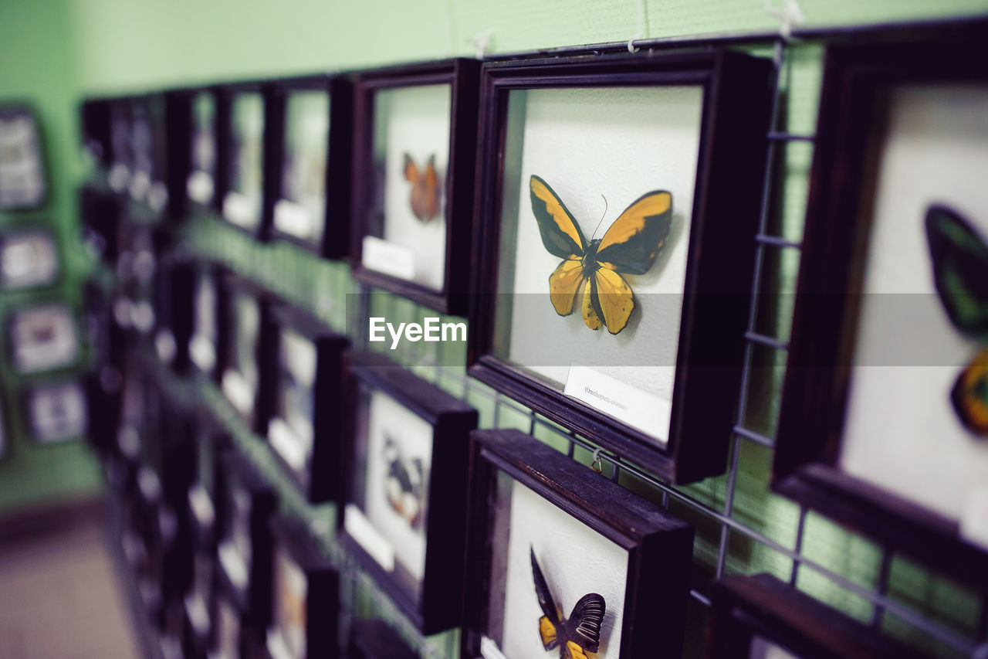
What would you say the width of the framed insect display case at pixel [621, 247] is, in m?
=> About 0.179 metres
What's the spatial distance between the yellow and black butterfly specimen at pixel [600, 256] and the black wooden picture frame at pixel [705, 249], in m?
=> About 0.092 metres
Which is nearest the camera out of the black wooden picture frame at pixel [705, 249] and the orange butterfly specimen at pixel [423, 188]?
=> The black wooden picture frame
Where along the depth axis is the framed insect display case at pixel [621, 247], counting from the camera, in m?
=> About 0.664 metres
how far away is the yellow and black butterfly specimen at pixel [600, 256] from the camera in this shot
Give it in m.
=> About 0.682 metres
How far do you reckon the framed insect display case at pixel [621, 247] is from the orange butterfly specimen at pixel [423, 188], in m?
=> About 0.267 metres
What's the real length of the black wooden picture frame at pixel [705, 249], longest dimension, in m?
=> About 0.252 metres
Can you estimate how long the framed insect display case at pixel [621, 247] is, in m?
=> About 0.260 metres
